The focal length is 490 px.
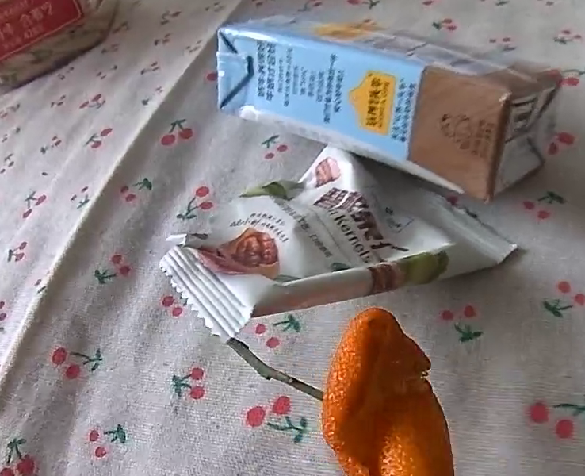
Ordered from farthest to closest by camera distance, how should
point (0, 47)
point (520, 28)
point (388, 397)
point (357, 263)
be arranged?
point (0, 47)
point (520, 28)
point (357, 263)
point (388, 397)

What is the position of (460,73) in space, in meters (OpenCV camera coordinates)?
(0.044, -0.047, 0.148)

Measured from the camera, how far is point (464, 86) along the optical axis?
0.479 ft

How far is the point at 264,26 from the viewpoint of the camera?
0.199 meters

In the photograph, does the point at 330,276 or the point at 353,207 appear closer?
the point at 330,276

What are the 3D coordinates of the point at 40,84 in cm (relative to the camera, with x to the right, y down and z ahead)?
(-16.5, -10.3, 33.4)

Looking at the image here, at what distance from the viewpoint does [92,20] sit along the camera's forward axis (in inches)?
13.02

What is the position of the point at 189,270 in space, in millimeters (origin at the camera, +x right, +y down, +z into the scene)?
(-24, 7, 130)

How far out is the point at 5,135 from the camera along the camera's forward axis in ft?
1.005

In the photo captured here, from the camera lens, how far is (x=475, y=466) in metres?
0.124

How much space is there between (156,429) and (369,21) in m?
0.216

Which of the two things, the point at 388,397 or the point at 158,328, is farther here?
the point at 158,328

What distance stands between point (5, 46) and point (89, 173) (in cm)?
15.4

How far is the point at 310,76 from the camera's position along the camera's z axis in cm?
18.3

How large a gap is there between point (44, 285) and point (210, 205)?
71 mm

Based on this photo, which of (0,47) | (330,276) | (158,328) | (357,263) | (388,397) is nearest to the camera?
(388,397)

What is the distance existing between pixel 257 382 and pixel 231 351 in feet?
0.048

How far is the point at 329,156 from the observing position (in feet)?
0.641

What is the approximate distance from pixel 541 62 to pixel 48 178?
22.7cm

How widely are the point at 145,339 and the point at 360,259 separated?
7.5 cm

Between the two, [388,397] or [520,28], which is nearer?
[388,397]

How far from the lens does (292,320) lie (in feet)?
0.549

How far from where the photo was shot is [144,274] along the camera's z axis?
19.6 cm
